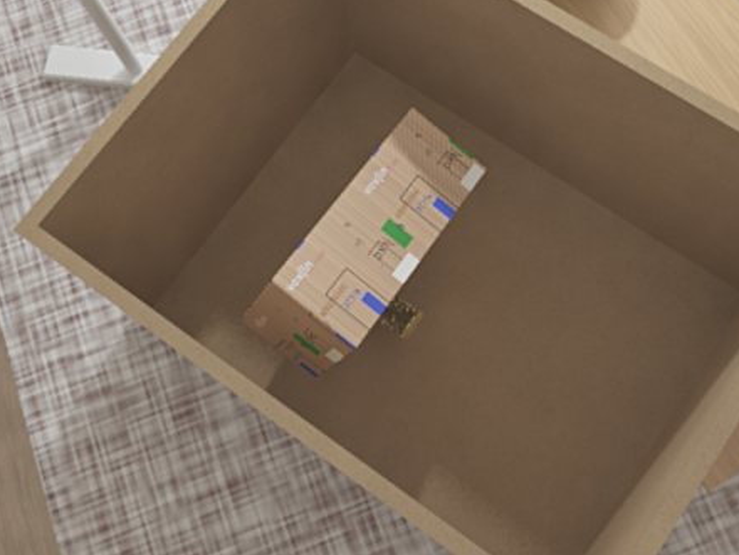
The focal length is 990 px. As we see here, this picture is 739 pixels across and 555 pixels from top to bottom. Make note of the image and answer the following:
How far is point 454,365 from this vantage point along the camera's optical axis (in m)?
0.76

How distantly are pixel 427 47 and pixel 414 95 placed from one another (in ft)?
0.29

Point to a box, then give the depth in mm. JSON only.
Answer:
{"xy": [365, 246], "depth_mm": 638}

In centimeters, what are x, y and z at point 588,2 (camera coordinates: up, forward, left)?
(23.6, 84.0, -18.9)

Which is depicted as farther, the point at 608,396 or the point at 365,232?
the point at 608,396

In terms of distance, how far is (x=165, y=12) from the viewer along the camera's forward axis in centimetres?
87.6

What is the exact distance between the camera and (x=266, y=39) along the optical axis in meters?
0.69

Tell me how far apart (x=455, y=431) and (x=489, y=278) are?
0.404 feet

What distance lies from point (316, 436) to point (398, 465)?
21.9 centimetres

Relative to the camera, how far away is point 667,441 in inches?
26.02

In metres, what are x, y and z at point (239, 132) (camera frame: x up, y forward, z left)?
(0.109, 0.743, 0.097)

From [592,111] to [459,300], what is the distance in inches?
7.51

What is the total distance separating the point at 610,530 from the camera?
652mm

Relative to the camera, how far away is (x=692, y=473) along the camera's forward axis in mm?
516

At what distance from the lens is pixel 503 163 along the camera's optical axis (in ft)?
2.64

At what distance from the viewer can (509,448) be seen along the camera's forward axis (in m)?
0.74
